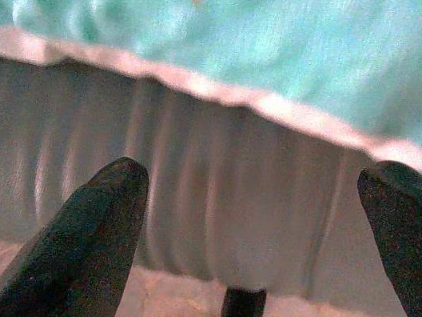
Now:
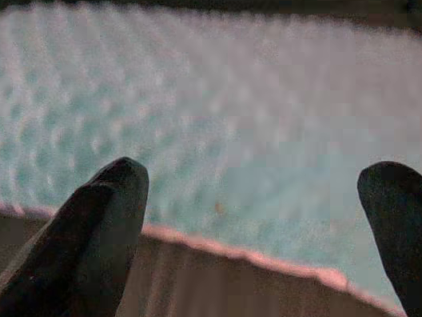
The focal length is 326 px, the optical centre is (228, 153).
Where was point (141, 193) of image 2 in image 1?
on the gripper
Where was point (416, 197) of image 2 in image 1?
on the gripper
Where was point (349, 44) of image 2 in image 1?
out of view
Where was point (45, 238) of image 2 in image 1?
on the gripper
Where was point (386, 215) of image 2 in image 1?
on the gripper
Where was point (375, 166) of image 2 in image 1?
on the gripper
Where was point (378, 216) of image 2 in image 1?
on the gripper
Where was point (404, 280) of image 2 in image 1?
on the gripper
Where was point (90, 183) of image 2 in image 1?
on the gripper
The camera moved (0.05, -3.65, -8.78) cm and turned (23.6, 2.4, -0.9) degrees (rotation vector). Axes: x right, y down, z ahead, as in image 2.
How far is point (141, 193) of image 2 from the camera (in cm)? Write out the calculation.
Match in image 1: it moves with the camera, so can't triangulate
Estimated depth ≈ 10.0 cm
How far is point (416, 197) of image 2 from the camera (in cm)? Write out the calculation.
Match in image 1: it moves with the camera, so can't triangulate
Estimated depth ≈ 7.6 cm
